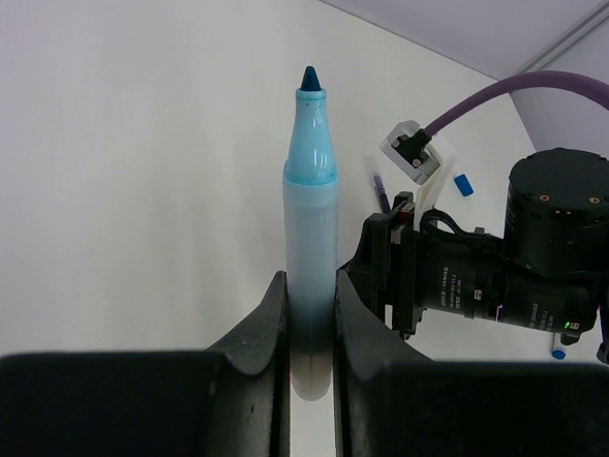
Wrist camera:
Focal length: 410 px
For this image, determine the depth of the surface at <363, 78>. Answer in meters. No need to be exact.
0.59 meters

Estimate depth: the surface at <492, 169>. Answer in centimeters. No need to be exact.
68 centimeters

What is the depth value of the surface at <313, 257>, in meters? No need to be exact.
0.11 meters

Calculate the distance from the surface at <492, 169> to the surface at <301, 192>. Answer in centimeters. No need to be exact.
67 centimeters

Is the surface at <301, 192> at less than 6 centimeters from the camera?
No

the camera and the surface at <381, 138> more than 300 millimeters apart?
Yes

